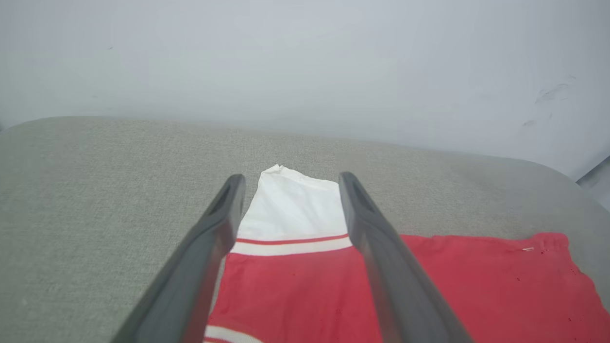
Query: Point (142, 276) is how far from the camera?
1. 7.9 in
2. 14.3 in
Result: 1
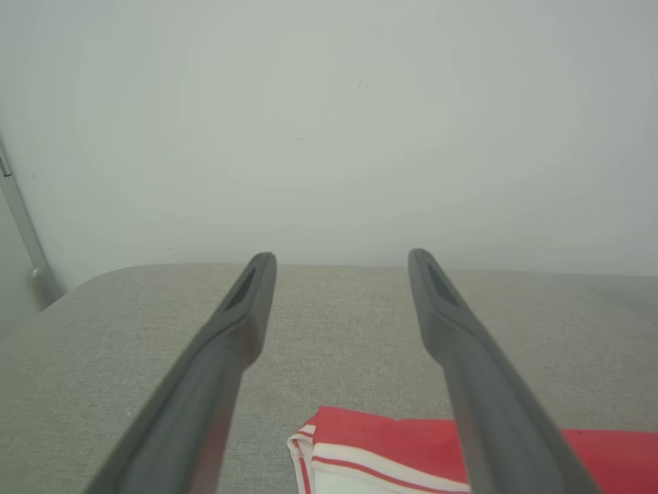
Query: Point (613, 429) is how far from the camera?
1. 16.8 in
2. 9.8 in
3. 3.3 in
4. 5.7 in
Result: 2
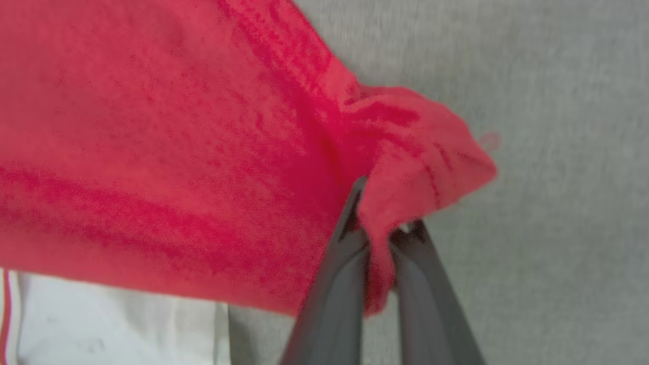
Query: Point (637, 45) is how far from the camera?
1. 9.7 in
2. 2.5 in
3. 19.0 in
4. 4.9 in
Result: 4
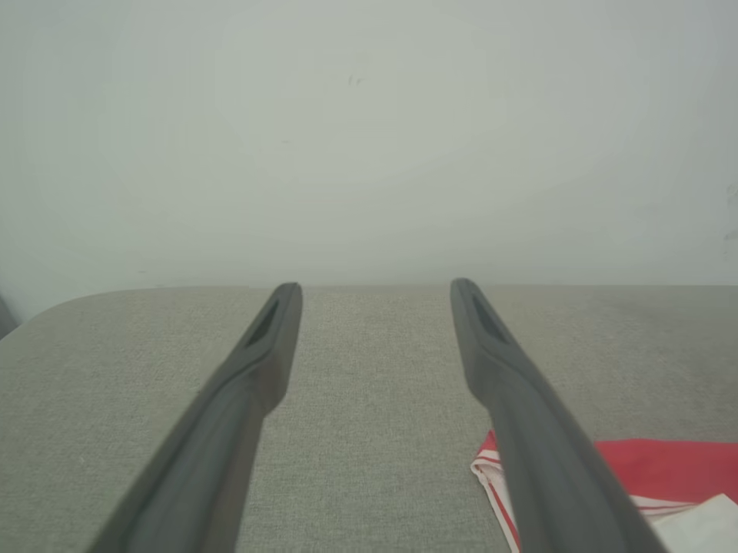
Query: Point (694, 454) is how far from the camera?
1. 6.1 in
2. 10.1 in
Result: 2
